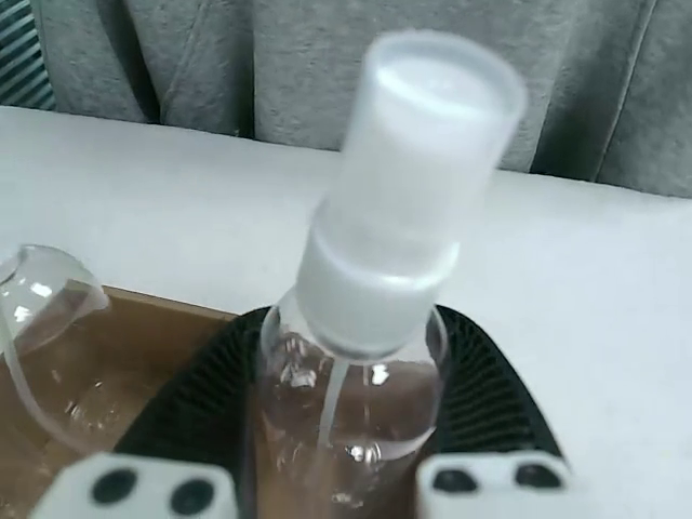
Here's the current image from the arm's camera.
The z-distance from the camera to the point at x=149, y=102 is 400mm.
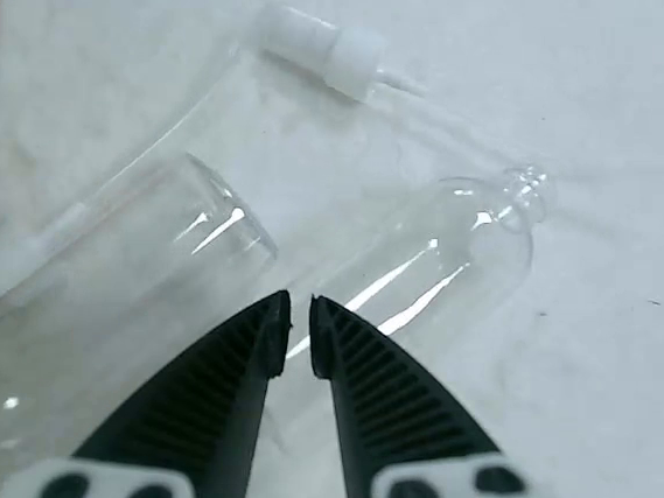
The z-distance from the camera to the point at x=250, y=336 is 120mm.
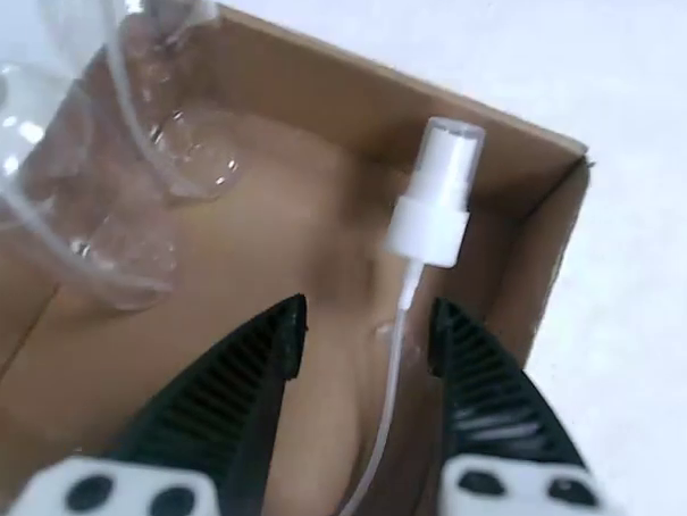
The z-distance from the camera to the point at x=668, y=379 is 183mm.
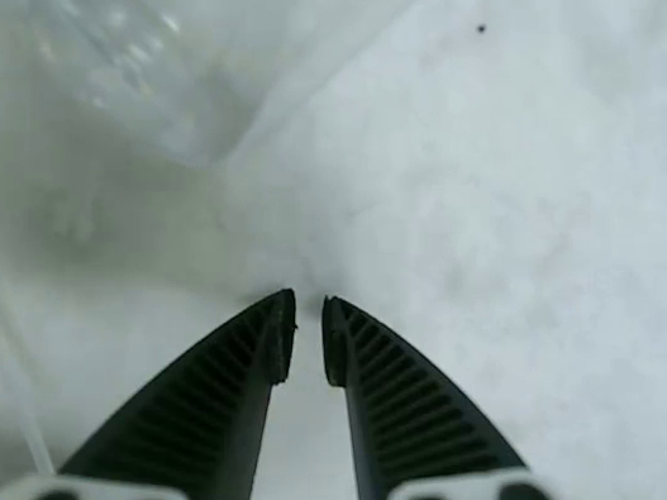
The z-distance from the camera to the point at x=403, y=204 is 127mm.
